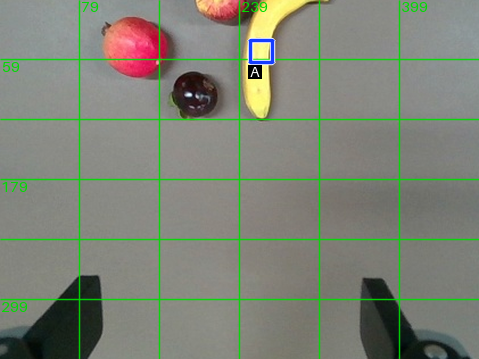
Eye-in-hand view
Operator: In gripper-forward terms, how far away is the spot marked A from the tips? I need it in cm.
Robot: About 42.3cm
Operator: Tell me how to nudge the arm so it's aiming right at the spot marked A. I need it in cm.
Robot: Right: 1.3cm; up: 13.3cm
